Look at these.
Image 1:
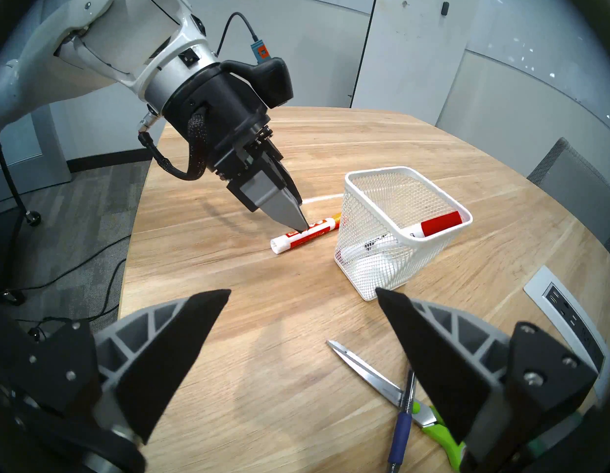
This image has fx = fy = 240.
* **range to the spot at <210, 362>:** 188 millimetres
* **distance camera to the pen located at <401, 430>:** 156 millimetres
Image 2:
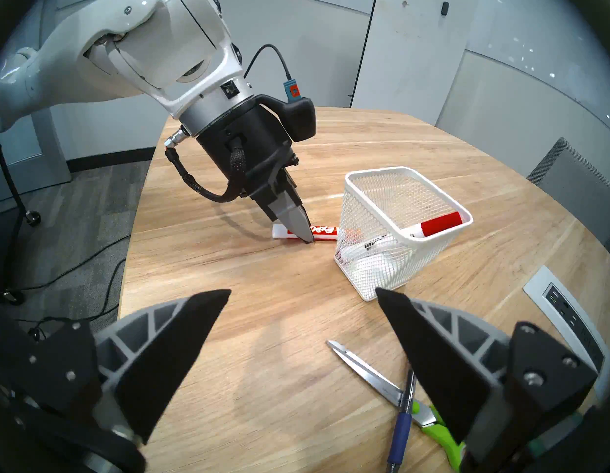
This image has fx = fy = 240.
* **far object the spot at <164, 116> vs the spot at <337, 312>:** the spot at <164, 116>
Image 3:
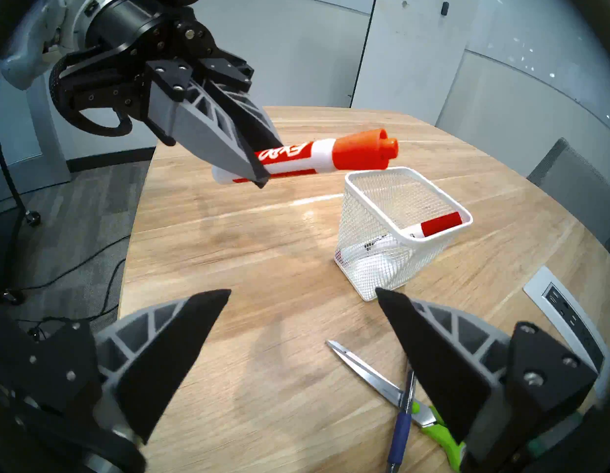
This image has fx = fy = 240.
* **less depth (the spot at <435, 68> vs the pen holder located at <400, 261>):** the pen holder located at <400, 261>
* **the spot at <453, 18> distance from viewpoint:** 1665 millimetres
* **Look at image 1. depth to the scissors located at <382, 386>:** 189 millimetres
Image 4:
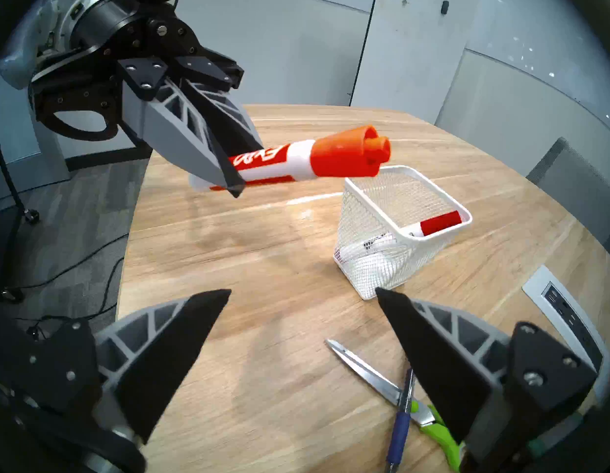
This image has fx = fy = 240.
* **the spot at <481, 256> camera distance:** 340 millimetres
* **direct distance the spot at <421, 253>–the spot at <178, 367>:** 188 millimetres
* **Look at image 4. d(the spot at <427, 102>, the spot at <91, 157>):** 3089 millimetres
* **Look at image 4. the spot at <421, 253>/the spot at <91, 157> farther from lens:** the spot at <91, 157>
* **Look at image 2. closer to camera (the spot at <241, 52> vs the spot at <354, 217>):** the spot at <354, 217>
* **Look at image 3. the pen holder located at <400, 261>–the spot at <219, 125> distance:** 162 millimetres
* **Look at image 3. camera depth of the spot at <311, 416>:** 171 millimetres
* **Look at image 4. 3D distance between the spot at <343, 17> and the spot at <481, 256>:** 2169 millimetres
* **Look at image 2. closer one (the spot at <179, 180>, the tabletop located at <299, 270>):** the tabletop located at <299, 270>
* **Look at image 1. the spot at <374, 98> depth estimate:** 2028 millimetres
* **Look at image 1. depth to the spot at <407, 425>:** 159 millimetres
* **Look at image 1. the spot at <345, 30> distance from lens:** 1683 millimetres
